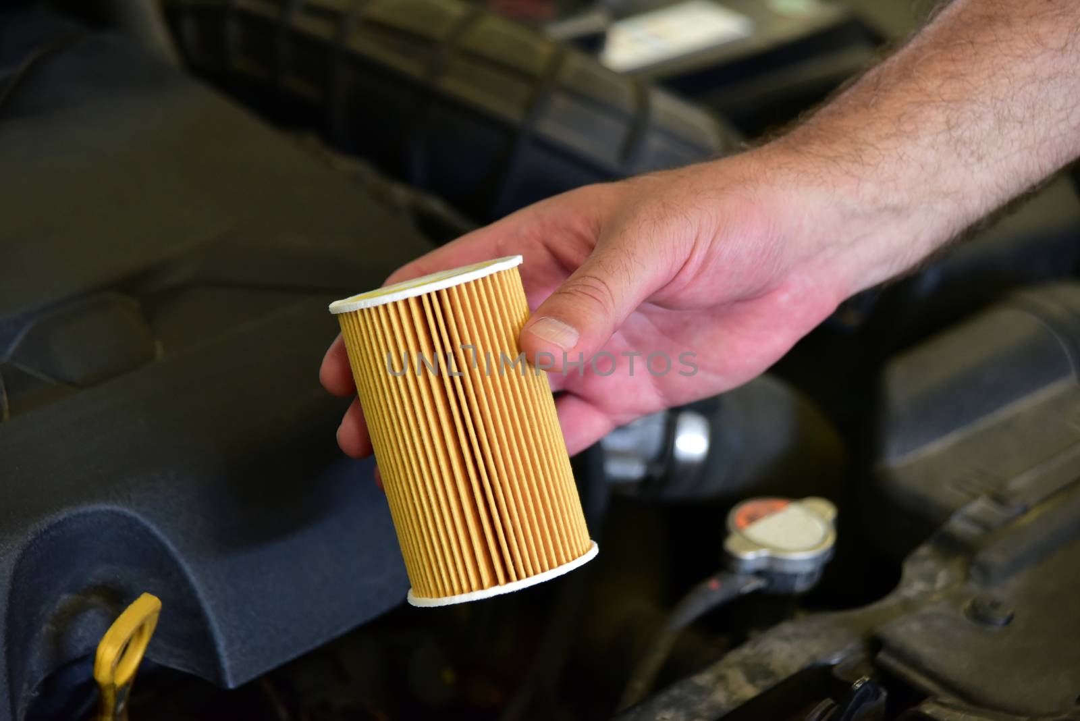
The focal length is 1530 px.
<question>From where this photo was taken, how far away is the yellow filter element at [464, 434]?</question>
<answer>Close to 0.482 m.</answer>
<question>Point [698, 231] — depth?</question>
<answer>The depth is 0.537 m.</answer>
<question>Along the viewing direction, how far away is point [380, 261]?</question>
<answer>0.595 m.</answer>
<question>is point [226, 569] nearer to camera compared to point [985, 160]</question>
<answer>yes</answer>
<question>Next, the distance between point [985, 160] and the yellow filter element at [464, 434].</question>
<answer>The distance is about 0.253 m.</answer>
